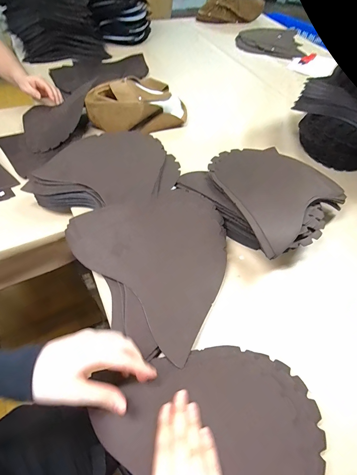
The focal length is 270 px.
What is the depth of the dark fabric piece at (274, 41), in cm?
110.2
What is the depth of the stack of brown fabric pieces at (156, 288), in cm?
44.6
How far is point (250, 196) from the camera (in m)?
0.482
